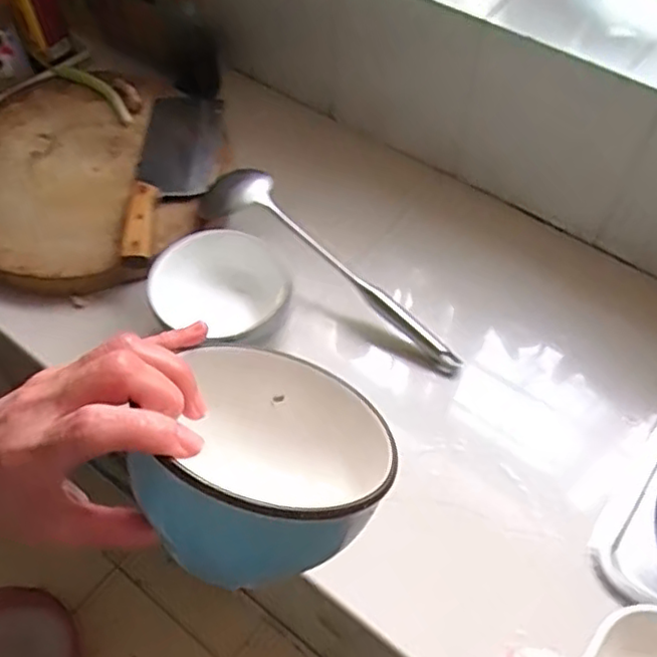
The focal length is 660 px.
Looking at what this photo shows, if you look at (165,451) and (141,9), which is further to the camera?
(141,9)

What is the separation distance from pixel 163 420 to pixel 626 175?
2.181ft

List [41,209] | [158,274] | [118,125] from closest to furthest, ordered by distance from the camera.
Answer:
[158,274], [41,209], [118,125]

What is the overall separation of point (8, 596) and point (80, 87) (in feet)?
3.034

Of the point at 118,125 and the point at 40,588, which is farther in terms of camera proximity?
the point at 40,588

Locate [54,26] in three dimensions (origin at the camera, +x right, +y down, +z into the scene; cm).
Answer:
(-39.9, -44.0, 96.7)

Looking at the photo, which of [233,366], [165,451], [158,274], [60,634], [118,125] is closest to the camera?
[165,451]

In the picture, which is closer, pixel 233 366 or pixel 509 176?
pixel 233 366

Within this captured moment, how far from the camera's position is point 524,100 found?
0.759m

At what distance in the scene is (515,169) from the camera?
0.829 meters

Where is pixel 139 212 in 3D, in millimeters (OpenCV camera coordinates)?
(-219, -134, 766)

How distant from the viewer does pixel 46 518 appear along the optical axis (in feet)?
0.935

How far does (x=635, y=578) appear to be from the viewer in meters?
0.589

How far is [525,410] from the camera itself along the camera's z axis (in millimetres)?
1686

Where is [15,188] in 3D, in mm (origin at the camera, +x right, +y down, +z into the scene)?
(-386, -173, 818)

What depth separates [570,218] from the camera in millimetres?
836

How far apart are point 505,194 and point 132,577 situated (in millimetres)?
1032

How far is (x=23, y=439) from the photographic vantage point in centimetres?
26.3

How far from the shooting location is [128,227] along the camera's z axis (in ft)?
2.454

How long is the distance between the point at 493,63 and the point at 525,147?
10.6 centimetres

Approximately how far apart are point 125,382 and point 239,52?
0.894 m

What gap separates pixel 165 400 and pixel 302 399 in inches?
3.96

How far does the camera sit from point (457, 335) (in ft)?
5.189
